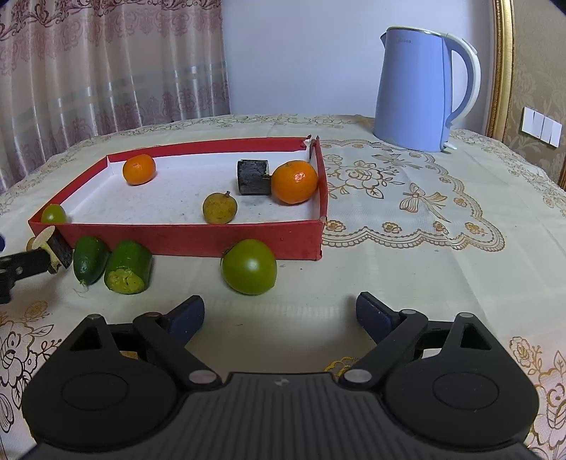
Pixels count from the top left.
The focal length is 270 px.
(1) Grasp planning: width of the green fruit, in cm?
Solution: Approximately 3.6 cm.
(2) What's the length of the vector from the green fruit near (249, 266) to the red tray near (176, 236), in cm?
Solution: Around 6.5 cm.
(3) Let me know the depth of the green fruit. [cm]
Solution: About 15.7 cm from the camera.
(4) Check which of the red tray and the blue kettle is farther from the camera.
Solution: The blue kettle is more distant.
